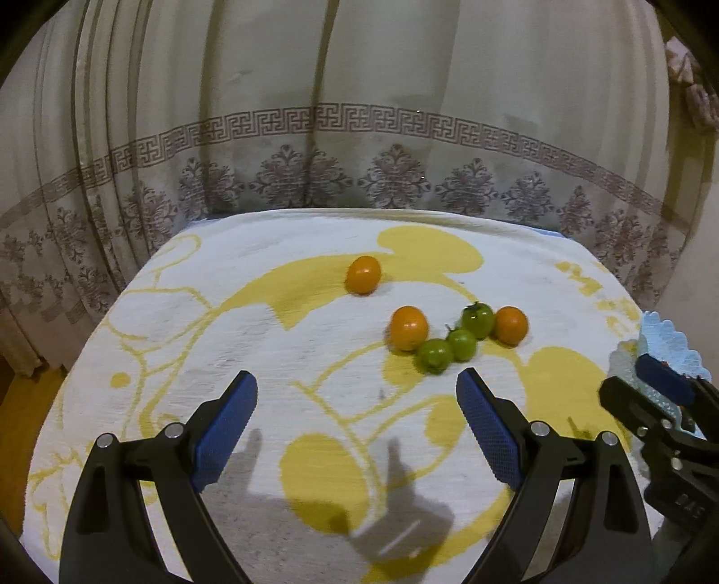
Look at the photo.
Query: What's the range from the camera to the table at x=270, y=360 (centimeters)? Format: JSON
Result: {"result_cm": 21.8}
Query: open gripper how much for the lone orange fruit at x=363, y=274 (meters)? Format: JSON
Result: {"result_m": 0.036}
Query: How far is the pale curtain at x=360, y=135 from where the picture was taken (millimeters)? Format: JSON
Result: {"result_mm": 409}
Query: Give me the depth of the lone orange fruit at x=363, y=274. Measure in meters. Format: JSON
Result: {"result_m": 0.283}
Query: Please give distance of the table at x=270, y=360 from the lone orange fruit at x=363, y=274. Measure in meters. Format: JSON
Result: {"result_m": 0.126}
